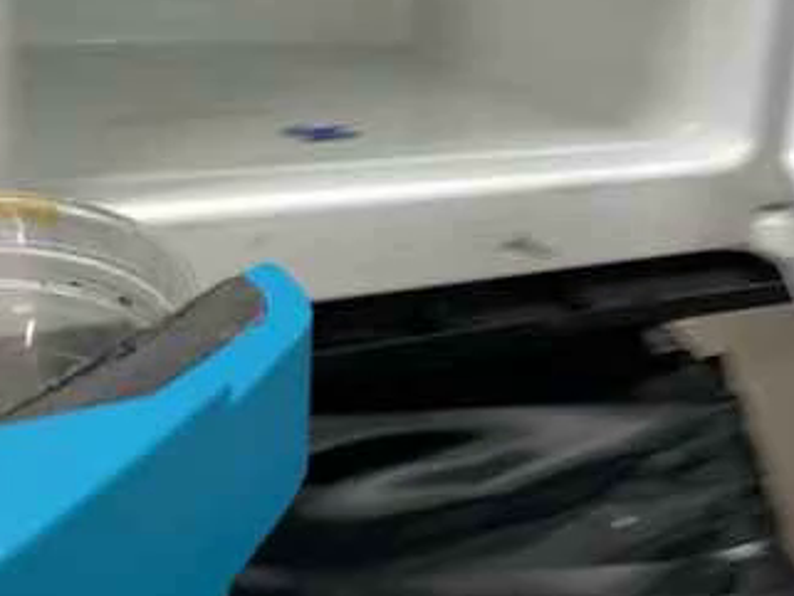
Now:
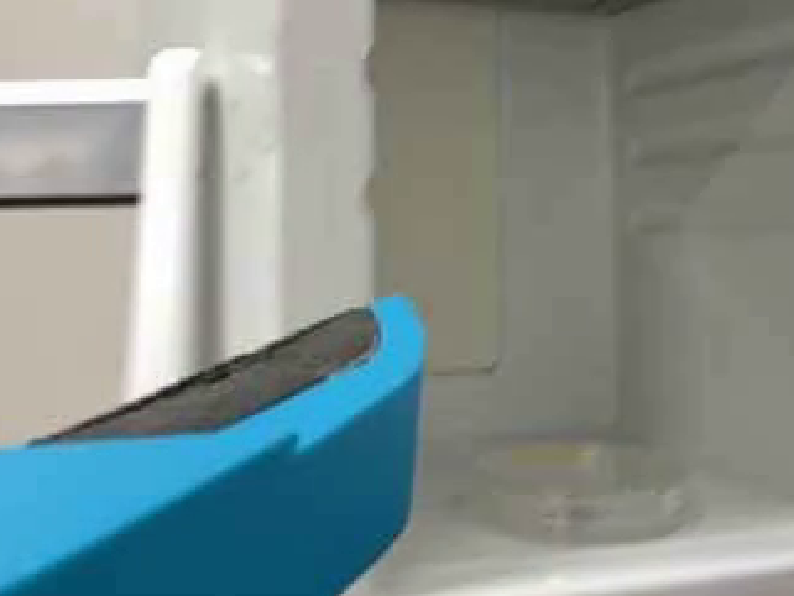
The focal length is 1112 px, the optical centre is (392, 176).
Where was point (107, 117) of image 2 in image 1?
out of view
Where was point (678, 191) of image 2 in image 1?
out of view
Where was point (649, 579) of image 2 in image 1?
[373, 194]
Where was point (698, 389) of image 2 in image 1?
out of view
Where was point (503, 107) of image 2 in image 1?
out of view
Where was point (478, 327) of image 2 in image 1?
out of view
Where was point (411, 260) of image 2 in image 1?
out of view
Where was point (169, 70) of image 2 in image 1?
out of view
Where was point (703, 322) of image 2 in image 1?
out of view
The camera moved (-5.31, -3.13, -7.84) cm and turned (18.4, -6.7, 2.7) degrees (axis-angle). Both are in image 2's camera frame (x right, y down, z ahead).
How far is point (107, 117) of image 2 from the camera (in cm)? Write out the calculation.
Same point in image 1: out of view, so can't triangulate
Estimated depth ≈ 41.4 cm
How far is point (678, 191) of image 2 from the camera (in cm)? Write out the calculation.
Same point in image 1: out of view, so can't triangulate
Estimated depth ≈ 62.5 cm
